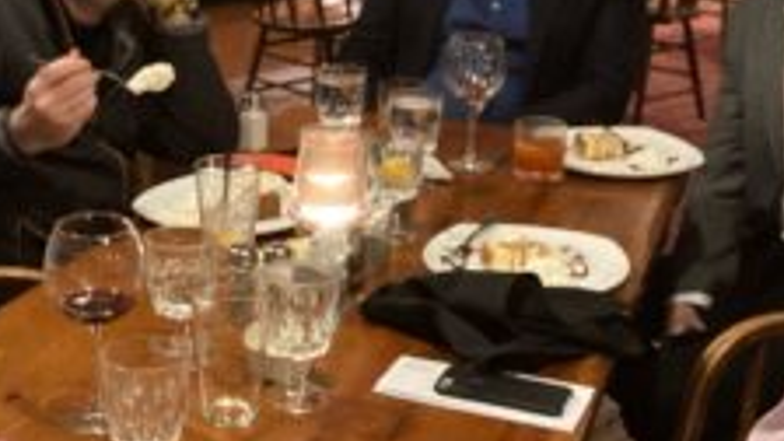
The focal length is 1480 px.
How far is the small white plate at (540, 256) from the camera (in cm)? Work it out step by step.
Opposite edges: (424, 245), (632, 269)
Actual size ≈ 30.7 cm
Size in the image = √((632 − 424)² + (269 − 245)²) = 209 px
Depth = focal length × actual size ÷ size in the image = 1480 × 30.7 ÷ 209 = 217.4 cm
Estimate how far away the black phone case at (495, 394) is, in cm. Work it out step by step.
Opposite edges: (438, 377), (568, 402)
Actual size ≈ 15.6 cm
Size in the image = √((568 − 438)² + (402 − 377)²) = 132 px
Depth = focal length × actual size ÷ size in the image = 1480 × 15.6 ÷ 132 = 174.9 cm
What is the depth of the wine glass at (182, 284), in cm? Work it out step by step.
Opposite edges: (183, 228), (183, 327)
Actual size ≈ 11.9 cm
Size in the image = 327 − 228 = 99 px
Depth = focal length × actual size ÷ size in the image = 1480 × 11.9 ÷ 99 = 177.9 cm
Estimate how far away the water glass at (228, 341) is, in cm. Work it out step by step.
Opposite edges: (227, 252), (233, 430)
Actual size ≈ 21.8 cm
Size in the image = √((233 − 227)² + (430 − 252)²) = 178 px
Depth = focal length × actual size ÷ size in the image = 1480 × 21.8 ÷ 178 = 181.3 cm
